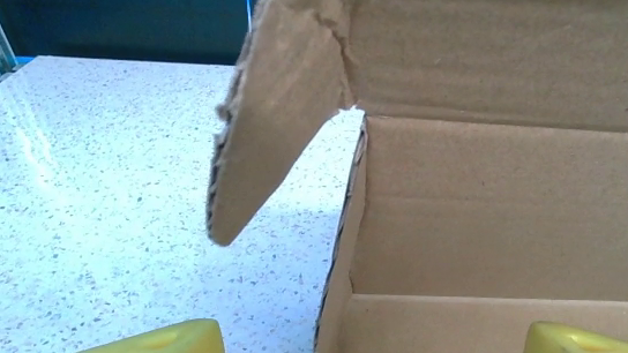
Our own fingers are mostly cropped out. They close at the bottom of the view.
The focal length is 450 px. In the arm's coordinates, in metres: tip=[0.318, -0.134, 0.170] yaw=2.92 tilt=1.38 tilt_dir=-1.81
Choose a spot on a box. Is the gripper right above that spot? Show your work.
Box: pixel (540, 76)
Going straight down, the gripper lands: below the picture
Offset right in the picture ≈ 0.029 m
Offset up in the picture ≈ 0.031 m
Picture right, in the arm's axes = (cos(yaw), sin(yaw)) = (cos(2.92), sin(2.92)) = (-0.976, 0.220)
Picture up, in the arm's axes = (-sin(yaw), cos(yaw)) = (-0.220, -0.976)
Move = offset right * picture right + offset up * picture up = 0.029 * (-0.976, 0.220) + 0.031 * (-0.220, -0.976) = (-0.035, -0.024) m
Target = tip + move = (0.318, -0.134) + (-0.035, -0.024) = (0.283, -0.158) m
Length of the move = sqrt((-0.035)^2 + (-0.024)^2) = 0.042 m
Lined up (within 0.02 m)? 0.042 >= 0.02, so no
